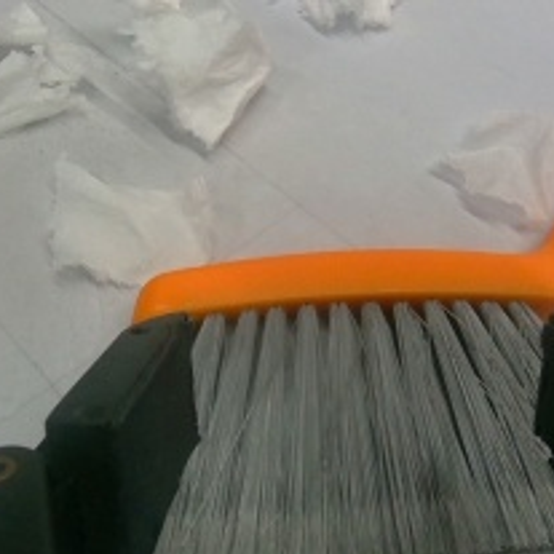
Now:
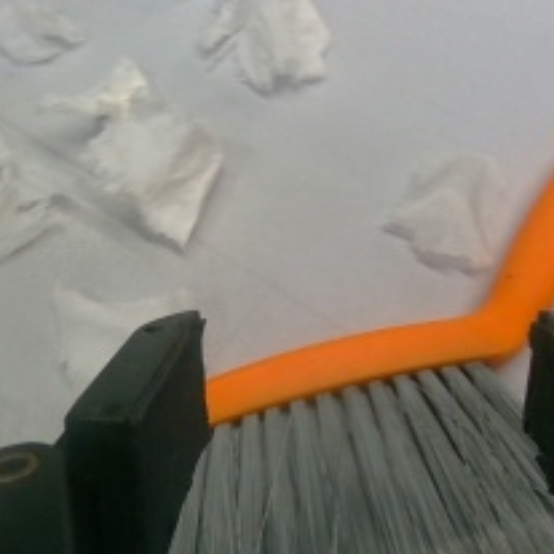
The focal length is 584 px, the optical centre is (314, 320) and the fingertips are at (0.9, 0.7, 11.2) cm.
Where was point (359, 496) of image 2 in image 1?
[363, 422]
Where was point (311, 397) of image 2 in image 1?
[325, 305]
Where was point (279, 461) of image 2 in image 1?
[274, 365]
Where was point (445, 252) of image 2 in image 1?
[497, 197]
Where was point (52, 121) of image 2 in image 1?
[98, 16]
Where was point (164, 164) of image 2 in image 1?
[206, 59]
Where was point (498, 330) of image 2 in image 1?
[552, 274]
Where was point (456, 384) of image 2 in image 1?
[496, 324]
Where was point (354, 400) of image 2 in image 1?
[374, 319]
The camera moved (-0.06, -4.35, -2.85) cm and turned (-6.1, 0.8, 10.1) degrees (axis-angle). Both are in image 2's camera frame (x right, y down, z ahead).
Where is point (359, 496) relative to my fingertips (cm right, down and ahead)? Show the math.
In image 1: (363, 422)
Lens distortion: small
With the camera's turn undone = (363, 422) rotated by (6.1, -0.8, -10.1) degrees = (366, 350)
Parallax in y = 350 - 496 = -146 px
Pixels from centre = 350 - 320 = 30 px
Depth = (focal length * move down - pixels from centre * move ahead) / parallax = (584 * (-4.35) - 30 * (-2.85)) / (-146) = (-2540.4 - (-85.5)) / (-146) = -2454.9 / (-146) = 16.8 cm
Right of the camera = (x - centre x) * depth / focal length = (359 - 314) * 16.8 / 584 = 1.3 cm
Down from the camera = (y - centre y) * depth / focal length = (496 - 320) * 16.8 / 584 = 5.1 cm
From the fingertips = (right, down, depth) - fingertips = (1.3, 5.1, 16.8) - (0.9, 0.7, 11.2) = (0.4, 4.4, 5.6) cm
Would closing now pinch that exact spot? no
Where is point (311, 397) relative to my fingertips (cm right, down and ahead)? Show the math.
In image 1: (325, 305)
Lens distortion: small
With the camera's turn undone = (325, 305) rotated by (6.1, -0.8, -10.1) degrees = (309, 242)
Parallax in y = 242 - 397 = -155 px
Pixels from centre = 242 - 320 = -78 px
Depth = (focal length * move down - pixels from centre * move ahead) / parallax = (584 * (-4.35) - (-78) * (-2.85)) / (-155) = (-2540.4 - 222.3) / (-155) = -2762.7 / (-155) = 17.8 cm
Right of the camera = (x - centre x) * depth / focal length = (311 - 314) * 17.8 / 584 = -0.1 cm
Down from the camera = (y - centre y) * depth / focal length = (397 - 320) * 17.8 / 584 = 2.3 cm
From the fingertips = (right, down, depth) - fingertips = (-0.1, 2.3, 17.8) - (0.9, 0.7, 11.2) = (-1.0, 1.6, 6.6) cm
Would closing now pinch that exact spot? no
